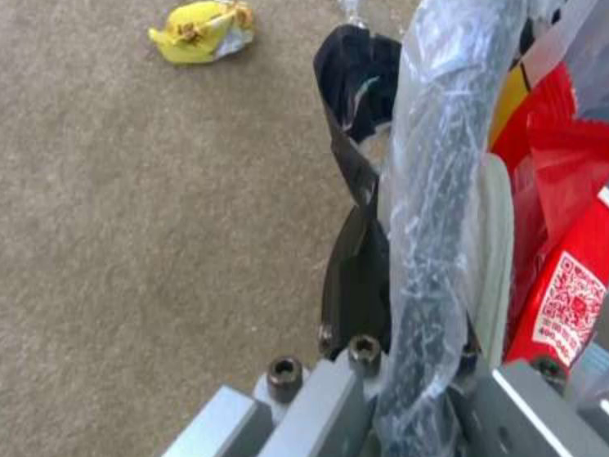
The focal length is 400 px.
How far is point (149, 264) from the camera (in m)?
0.34
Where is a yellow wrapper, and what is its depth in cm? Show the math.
Position in the image: (203, 31)
Edges: (157, 47), (253, 15)
Span in pixels = √((253 − 157)² + (47 − 15)²) = 101 px
True span ≈ 9.6 cm
Depth = focal length × true span ÷ span in pixels = 400 × 9.6 ÷ 101 = 38.0 cm
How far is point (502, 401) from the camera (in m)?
0.08
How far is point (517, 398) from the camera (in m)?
0.08
